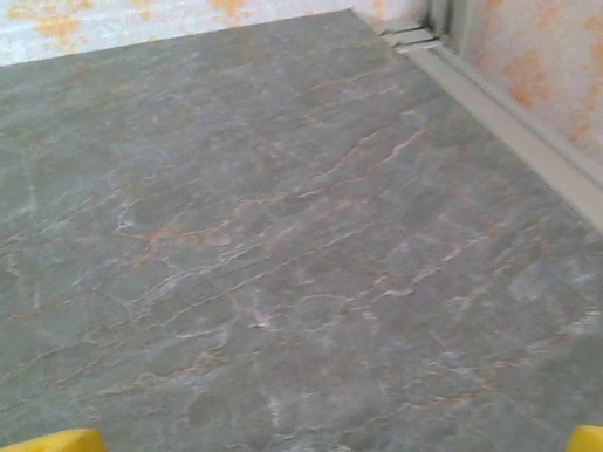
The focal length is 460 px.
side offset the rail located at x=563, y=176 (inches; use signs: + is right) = +5.5
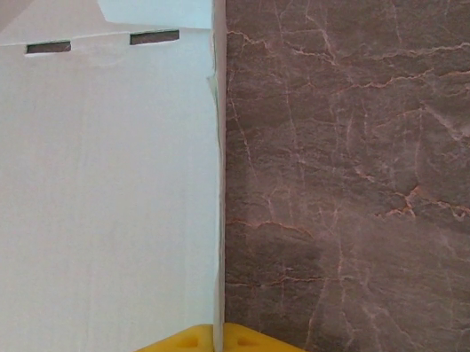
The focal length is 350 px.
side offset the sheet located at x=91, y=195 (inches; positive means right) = -1.8
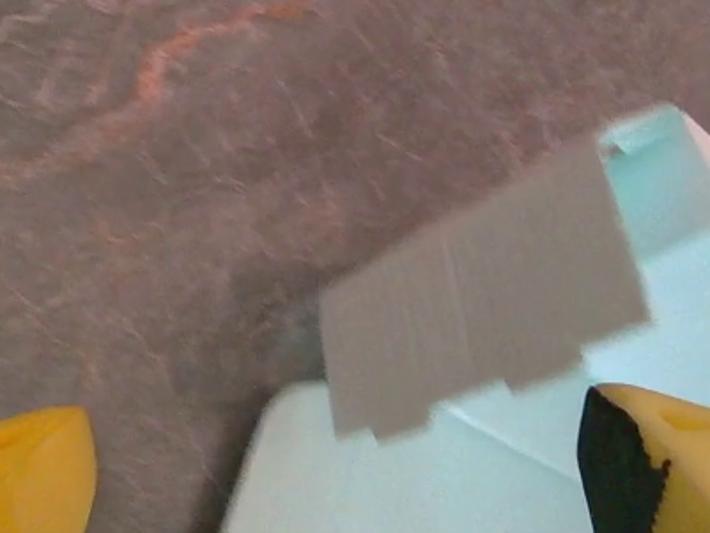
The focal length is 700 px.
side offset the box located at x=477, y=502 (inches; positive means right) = +1.8
